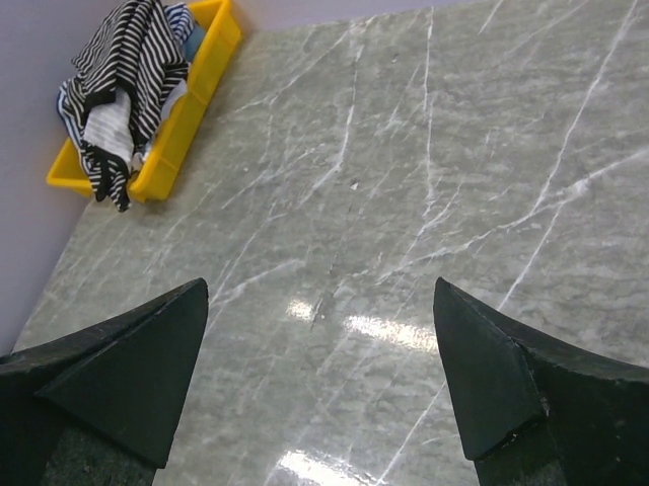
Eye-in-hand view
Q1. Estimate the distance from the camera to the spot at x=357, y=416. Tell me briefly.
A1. 37.5 cm from the camera.

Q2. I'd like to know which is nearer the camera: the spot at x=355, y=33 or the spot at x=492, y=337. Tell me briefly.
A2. The spot at x=492, y=337, I think.

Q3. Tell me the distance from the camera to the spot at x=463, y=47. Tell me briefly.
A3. It's roughly 49.7 cm from the lens.

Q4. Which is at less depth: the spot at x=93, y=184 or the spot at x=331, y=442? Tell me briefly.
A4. The spot at x=331, y=442, I think.

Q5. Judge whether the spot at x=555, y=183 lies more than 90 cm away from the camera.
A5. no

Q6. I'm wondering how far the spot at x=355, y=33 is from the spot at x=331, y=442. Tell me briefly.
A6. The distance is about 54.3 cm.

